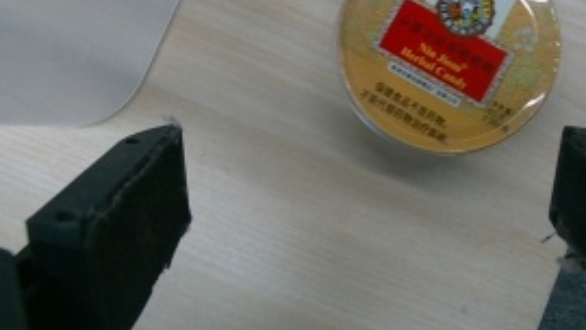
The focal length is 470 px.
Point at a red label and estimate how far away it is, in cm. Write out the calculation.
Location: (463, 61)
Edge pixels: (393, 22), (494, 78)
Span in the image = √((494 - 393)² + (78 - 22)²) = 115 px
True span ≈ 3.6 cm
Distance = focal length × true span / span in the image = 470 × 3.6 / 115 = 14.7 cm
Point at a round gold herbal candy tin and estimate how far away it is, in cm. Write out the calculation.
Location: (450, 29)
Edge pixels: (339, 44), (558, 44)
Span in the image = 558 - 339 = 219 px
True span ≈ 6.8 cm
Distance = focal length × true span / span in the image = 470 × 6.8 / 219 = 14.6 cm
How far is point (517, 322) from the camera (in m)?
0.165
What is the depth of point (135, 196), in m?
0.075
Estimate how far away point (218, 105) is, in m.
0.170
